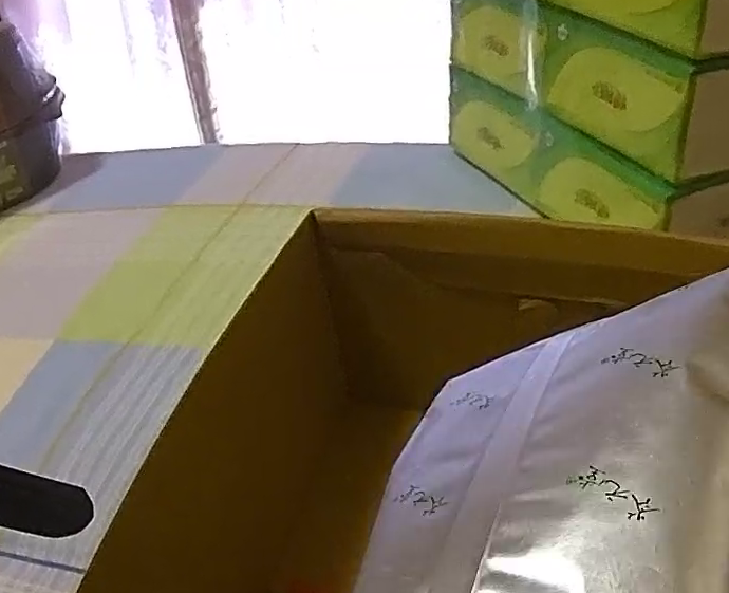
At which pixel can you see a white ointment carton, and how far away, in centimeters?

Not found

